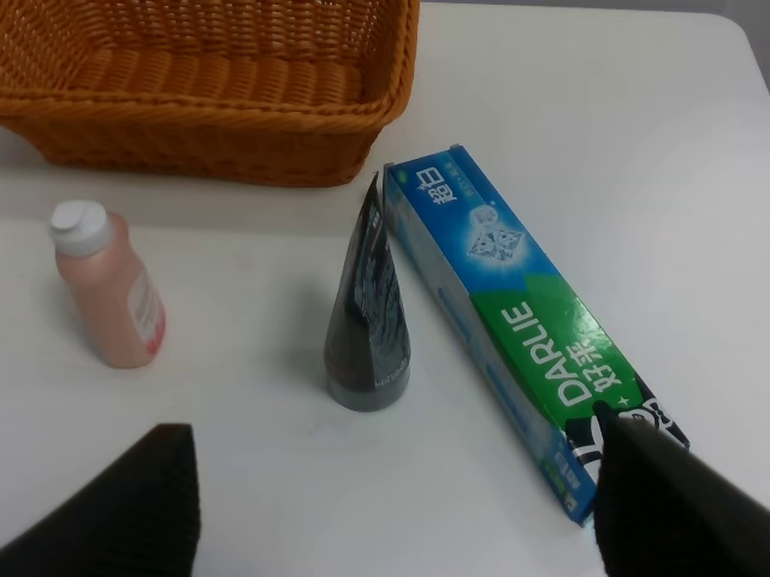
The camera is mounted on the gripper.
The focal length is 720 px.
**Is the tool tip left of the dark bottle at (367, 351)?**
No

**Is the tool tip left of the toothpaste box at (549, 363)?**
Yes

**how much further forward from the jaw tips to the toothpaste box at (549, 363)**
About 238 millimeters

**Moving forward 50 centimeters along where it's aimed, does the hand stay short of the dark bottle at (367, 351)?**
No

